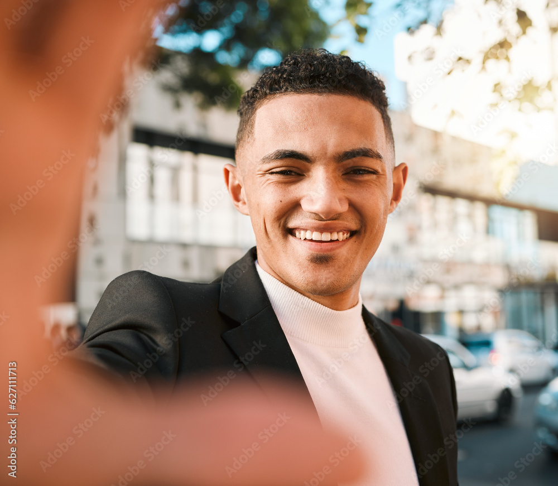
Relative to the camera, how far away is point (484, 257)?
20422mm

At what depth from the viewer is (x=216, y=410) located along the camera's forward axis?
58 cm

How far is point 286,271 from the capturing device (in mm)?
1565

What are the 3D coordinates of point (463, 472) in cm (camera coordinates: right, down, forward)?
(242, 301, 658)

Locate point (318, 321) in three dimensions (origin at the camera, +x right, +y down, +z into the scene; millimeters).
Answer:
(126, 249, 1604)

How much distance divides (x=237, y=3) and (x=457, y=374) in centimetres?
654

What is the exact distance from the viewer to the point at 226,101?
26.2 ft

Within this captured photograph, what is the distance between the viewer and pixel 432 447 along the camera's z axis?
1.62 meters

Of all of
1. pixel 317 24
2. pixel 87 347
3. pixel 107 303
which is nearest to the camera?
pixel 87 347

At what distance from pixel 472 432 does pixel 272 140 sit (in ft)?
28.5

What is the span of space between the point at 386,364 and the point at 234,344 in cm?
67

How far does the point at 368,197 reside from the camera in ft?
5.00

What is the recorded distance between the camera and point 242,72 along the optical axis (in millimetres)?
7199

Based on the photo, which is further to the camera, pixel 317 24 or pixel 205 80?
pixel 205 80

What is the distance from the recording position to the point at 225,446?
1.88 feet

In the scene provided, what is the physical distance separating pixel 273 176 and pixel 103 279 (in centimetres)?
860

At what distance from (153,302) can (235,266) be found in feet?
1.73

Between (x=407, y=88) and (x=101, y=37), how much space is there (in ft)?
15.0

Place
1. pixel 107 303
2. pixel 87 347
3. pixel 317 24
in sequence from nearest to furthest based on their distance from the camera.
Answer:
pixel 87 347 → pixel 107 303 → pixel 317 24

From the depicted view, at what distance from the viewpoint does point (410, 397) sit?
66.4 inches

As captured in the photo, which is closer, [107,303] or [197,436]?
[197,436]

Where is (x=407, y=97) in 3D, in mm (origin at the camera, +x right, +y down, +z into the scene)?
(1297, -1468, 5062)
